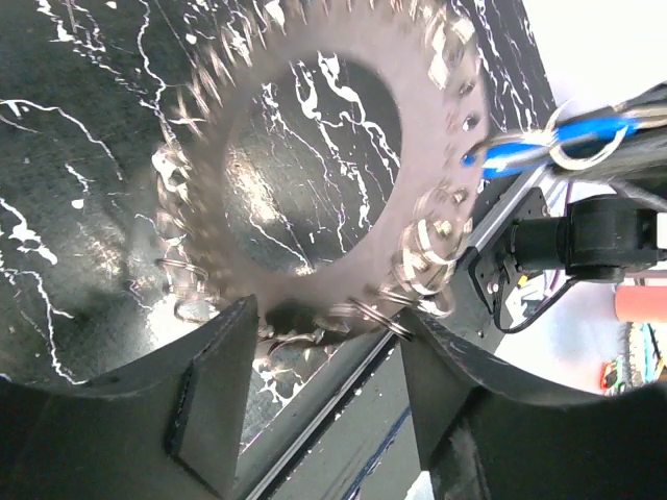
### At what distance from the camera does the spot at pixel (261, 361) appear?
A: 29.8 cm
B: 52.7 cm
A

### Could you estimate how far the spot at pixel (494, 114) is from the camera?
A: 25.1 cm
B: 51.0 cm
B

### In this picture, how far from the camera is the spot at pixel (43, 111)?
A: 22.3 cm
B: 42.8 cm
A

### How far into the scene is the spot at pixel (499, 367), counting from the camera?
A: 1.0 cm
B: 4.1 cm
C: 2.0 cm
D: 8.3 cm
D

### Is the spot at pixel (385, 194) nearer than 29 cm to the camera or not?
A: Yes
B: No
B

